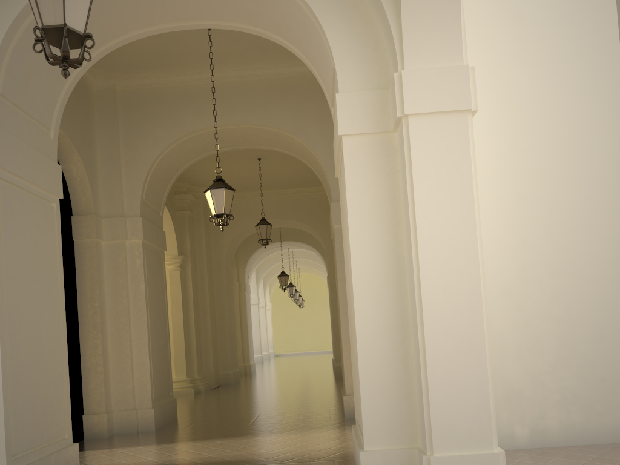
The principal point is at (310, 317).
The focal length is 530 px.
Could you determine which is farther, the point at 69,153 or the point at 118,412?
the point at 118,412

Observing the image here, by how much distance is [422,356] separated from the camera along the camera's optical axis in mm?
4897

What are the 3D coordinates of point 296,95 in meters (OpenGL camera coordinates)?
(-0.25, 4.14, -9.92)

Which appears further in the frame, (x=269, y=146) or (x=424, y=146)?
(x=269, y=146)

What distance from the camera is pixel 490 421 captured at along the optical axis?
4.83 meters

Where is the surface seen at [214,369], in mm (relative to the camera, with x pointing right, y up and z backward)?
(-3160, -1730, -17460)

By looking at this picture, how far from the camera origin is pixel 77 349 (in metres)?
9.40

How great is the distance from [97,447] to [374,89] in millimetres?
6861

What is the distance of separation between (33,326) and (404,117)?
460cm

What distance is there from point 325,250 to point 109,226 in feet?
33.9

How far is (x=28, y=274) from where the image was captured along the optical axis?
5.99m

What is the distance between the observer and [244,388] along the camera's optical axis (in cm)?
1679

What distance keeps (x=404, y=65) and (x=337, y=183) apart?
4.93 metres

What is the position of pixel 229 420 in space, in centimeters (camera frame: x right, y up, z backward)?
(-160, -204, -1047)

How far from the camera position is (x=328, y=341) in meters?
44.9

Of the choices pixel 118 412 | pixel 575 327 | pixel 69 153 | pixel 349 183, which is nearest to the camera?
pixel 349 183

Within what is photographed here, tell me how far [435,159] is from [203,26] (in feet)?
12.7

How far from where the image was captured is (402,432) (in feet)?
17.2

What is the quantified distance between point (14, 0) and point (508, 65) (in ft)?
18.7

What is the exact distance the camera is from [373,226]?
5304mm

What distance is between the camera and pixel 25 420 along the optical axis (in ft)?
18.8

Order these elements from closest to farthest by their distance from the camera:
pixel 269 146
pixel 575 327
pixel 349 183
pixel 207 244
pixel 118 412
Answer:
pixel 349 183 < pixel 575 327 < pixel 118 412 < pixel 269 146 < pixel 207 244

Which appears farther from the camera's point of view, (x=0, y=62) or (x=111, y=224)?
(x=111, y=224)
